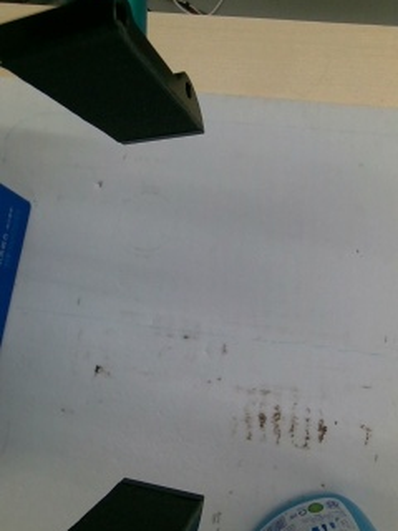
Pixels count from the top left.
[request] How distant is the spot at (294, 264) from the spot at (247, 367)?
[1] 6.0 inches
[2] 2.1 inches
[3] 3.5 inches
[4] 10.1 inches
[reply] [3] 3.5 inches
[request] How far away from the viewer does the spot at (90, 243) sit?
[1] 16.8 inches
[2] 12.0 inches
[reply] [2] 12.0 inches
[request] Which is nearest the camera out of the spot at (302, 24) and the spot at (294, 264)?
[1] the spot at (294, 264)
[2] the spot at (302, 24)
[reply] [1] the spot at (294, 264)
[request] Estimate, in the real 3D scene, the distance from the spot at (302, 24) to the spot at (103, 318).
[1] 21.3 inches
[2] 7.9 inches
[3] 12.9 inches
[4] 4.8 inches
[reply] [3] 12.9 inches
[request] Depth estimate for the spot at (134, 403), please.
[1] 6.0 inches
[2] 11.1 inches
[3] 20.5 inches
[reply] [2] 11.1 inches
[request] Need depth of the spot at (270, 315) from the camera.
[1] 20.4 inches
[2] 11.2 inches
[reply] [2] 11.2 inches
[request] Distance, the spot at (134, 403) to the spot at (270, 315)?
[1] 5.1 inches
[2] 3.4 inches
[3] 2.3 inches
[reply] [1] 5.1 inches
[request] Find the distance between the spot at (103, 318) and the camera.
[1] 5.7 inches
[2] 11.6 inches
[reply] [2] 11.6 inches
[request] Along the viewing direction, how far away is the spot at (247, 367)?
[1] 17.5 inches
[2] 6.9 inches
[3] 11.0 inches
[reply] [3] 11.0 inches
